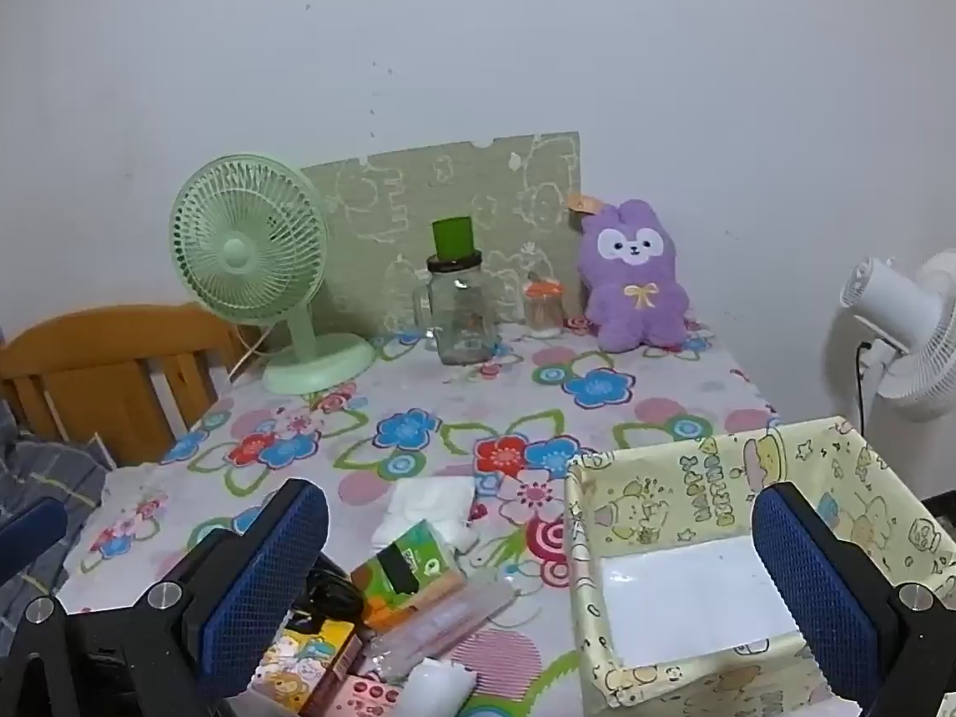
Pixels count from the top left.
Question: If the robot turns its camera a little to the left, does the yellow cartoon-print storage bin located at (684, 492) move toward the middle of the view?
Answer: No

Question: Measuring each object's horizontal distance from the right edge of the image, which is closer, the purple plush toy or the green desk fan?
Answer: The purple plush toy

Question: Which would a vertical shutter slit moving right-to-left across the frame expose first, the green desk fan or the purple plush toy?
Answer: The purple plush toy

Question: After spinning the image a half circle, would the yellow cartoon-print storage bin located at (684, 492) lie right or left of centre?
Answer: Left

